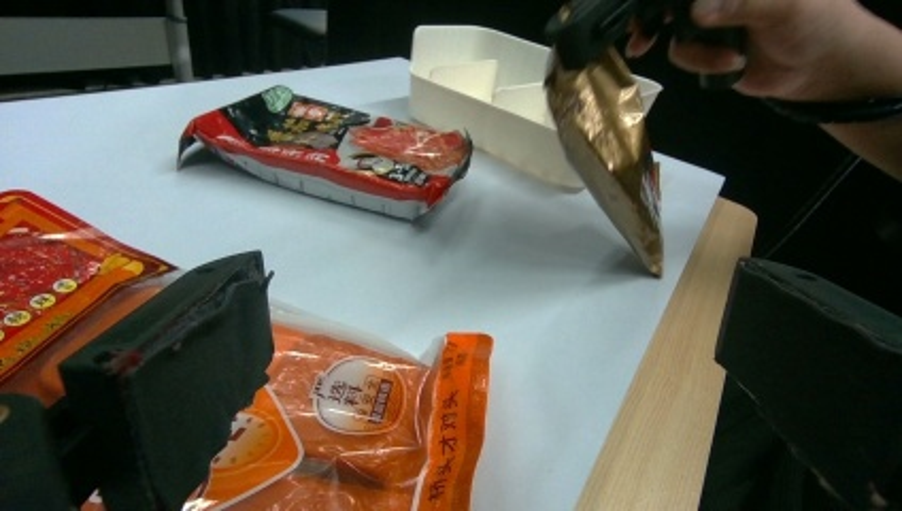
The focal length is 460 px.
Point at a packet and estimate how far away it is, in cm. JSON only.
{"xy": [383, 165], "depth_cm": 32.5}
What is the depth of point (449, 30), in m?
0.508
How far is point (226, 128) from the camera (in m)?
0.342
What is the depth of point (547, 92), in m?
0.240
